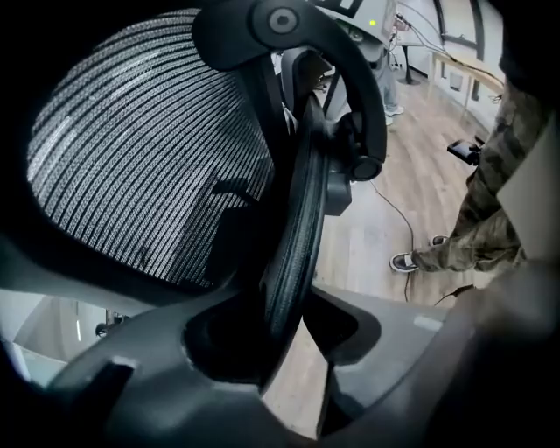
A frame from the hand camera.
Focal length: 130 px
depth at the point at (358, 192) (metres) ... 0.921
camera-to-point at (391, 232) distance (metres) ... 0.714
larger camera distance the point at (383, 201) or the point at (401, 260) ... point at (383, 201)
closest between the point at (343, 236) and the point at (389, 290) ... point at (389, 290)
